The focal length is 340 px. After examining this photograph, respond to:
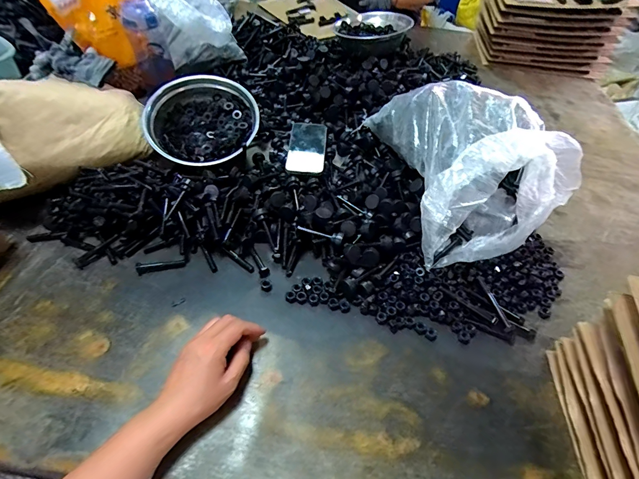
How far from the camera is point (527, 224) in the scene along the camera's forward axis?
20.43 inches

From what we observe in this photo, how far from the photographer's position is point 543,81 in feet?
3.416

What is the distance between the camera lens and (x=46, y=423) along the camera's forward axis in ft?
1.276

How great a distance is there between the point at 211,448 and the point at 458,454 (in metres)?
0.288

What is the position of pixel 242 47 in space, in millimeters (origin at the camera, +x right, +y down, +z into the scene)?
(-212, -531, 933)

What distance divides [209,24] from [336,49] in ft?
1.172

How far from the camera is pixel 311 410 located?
41.9 cm

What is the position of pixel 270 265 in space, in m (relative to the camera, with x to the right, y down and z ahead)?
(-0.079, 0.042, 0.545)

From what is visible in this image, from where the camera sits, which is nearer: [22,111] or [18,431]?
[18,431]

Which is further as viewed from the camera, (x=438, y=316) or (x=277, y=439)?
(x=438, y=316)

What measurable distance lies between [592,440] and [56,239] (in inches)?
31.16

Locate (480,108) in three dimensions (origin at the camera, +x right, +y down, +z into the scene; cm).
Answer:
(26.6, -21.6, 55.8)

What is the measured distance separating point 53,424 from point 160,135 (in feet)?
1.664

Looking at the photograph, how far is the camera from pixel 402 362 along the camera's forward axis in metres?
0.466

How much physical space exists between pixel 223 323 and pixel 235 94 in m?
0.509

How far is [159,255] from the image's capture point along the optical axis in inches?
21.55

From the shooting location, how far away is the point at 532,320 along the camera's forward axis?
0.519m

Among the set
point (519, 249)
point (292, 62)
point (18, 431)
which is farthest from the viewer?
point (292, 62)

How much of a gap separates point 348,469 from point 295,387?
0.358 feet

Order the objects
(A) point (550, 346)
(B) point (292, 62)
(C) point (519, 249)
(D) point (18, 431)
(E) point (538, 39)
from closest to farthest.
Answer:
(D) point (18, 431)
(A) point (550, 346)
(C) point (519, 249)
(B) point (292, 62)
(E) point (538, 39)

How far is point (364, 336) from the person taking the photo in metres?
0.486

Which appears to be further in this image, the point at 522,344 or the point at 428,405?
the point at 522,344

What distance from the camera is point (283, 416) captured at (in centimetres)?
41.3
